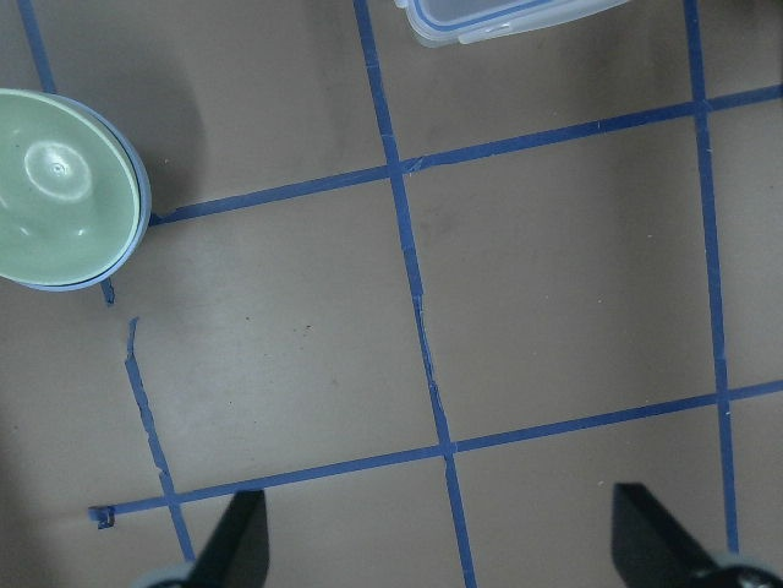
Quick one: gripper-relative move to the green bowl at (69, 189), all three components? Write numbers in words. Answer: Left twenty-six centimetres, up eleven centimetres and forward twenty-eight centimetres.
